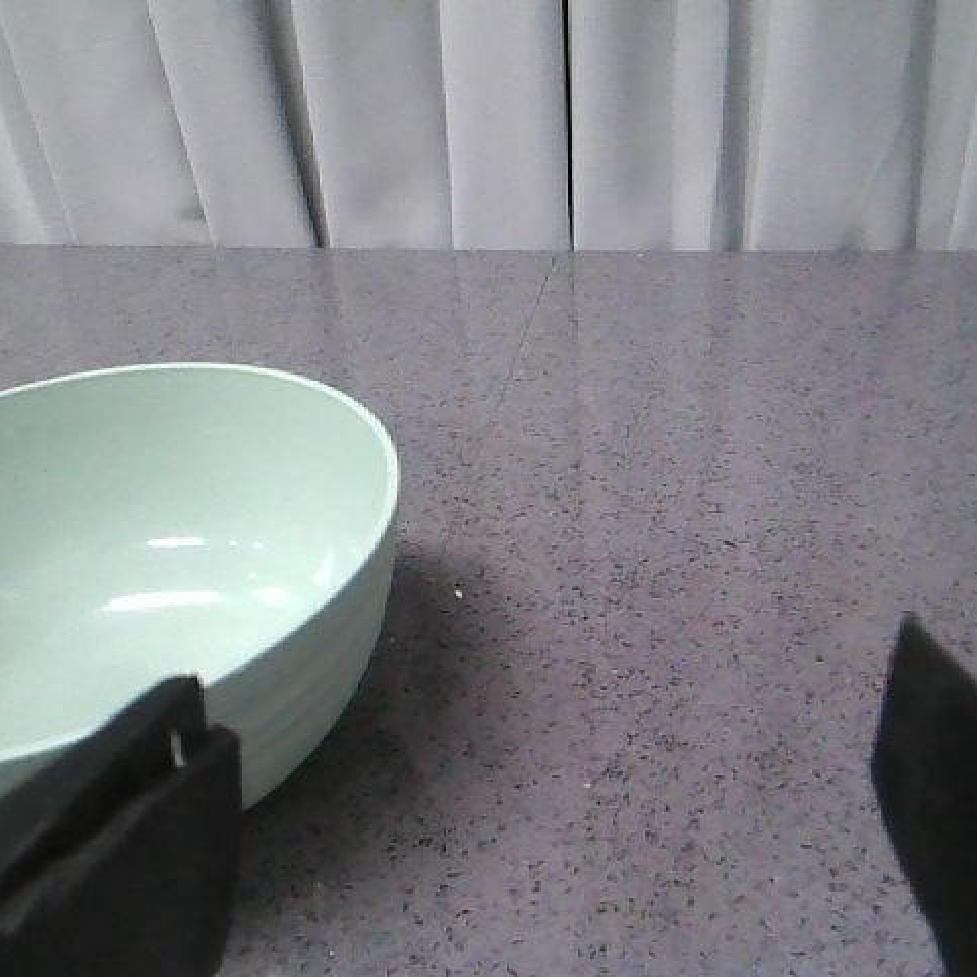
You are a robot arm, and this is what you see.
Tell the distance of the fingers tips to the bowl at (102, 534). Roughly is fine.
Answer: I'd put it at 13 in.
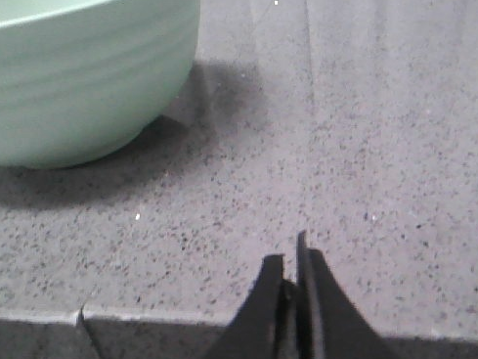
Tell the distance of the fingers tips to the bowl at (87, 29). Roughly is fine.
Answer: I'd put it at 6 in.
